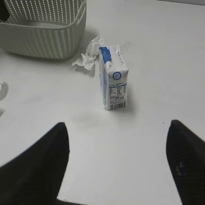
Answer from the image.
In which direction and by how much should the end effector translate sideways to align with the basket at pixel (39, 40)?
left by 154 millimeters
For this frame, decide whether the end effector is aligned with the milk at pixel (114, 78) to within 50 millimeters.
yes
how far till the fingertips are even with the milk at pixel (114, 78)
roughly 203 millimeters
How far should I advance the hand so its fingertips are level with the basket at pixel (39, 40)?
roughly 338 millimeters
